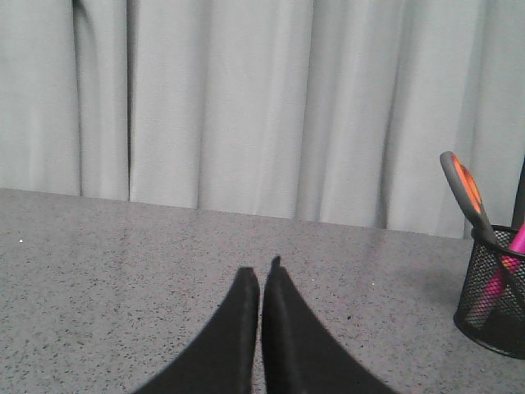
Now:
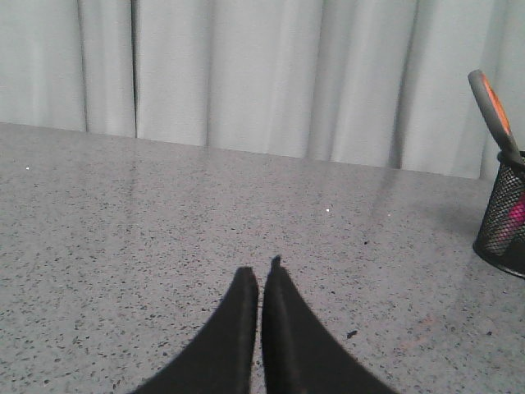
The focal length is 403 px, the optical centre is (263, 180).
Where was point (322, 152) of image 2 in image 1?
[310, 212]
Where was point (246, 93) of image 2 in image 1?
[236, 157]
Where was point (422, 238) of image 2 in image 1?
[405, 310]
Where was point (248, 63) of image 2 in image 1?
[237, 130]
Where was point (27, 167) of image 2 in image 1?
[21, 240]
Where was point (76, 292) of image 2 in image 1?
[63, 384]
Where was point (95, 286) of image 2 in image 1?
[81, 377]
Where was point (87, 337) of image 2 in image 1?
out of view
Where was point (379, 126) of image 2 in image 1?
[364, 188]
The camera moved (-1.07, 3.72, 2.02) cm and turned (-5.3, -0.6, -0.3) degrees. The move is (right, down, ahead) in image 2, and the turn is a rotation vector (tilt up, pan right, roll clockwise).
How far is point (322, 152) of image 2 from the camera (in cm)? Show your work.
Same point in image 1: (310, 212)
Lens distortion: small
Corrected for the turn = (310, 212) rotated by (5.3, 0.6, 0.3) degrees = (314, 175)
Disparity in y = 175 − 152 = 23 px
Pixels from centre = 175 − 180 = -5 px
Depth = (focal length × move down − pixels from centre × move ahead) ÷ disparity = (403 × 3.72 − (-5) × 2.02) ÷ 23 = (1499.16 − (-10.1)) ÷ 23 = 1509.26 ÷ 23 = 65.6 cm
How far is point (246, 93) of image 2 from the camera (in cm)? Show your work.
Same point in image 1: (236, 157)
Lens distortion: small
Corrected for the turn = (236, 157) rotated by (5.3, 0.6, 0.3) degrees = (240, 119)
Disparity in y = 119 − 93 = 26 px
Pixels from centre = 119 − 180 = -61 px
Depth = (focal length × move down − pixels from centre × move ahead) ÷ disparity = (403 × 3.72 − (-61) × 2.02) ÷ 26 = (1499.16 − (-123.22)) ÷ 26 = 1622.38 ÷ 26 = 62.4 cm
